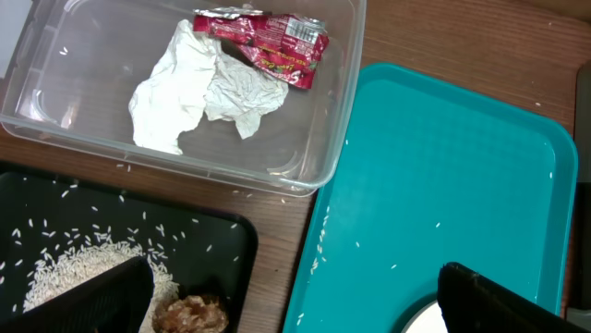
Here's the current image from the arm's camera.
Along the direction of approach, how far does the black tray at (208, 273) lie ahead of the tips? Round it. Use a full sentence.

The axial distance from the jaws to the black tray at (208, 273) is 15 cm.

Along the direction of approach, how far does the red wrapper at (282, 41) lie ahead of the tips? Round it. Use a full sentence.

The axial distance from the jaws to the red wrapper at (282, 41) is 27 cm.

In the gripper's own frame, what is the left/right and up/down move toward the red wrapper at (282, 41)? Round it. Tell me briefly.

Go 1 cm left and 5 cm up.

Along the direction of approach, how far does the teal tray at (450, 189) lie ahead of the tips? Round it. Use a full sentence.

The axial distance from the jaws to the teal tray at (450, 189) is 24 cm.

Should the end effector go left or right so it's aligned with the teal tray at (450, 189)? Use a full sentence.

To bring the tool in line with the teal tray at (450, 189), nudge it right.

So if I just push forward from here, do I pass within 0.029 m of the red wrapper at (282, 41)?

no

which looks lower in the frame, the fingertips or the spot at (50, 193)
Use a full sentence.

The fingertips are lower in the frame.

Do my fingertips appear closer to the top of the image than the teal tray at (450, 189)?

No.

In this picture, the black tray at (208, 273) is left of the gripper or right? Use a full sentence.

Compared with the jaws, the black tray at (208, 273) is off to the left.

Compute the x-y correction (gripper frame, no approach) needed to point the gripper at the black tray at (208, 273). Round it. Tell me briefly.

Move 9 cm left and 16 cm down.

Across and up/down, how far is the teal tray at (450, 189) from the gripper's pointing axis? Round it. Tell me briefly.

Move the gripper 18 cm right and 11 cm down.

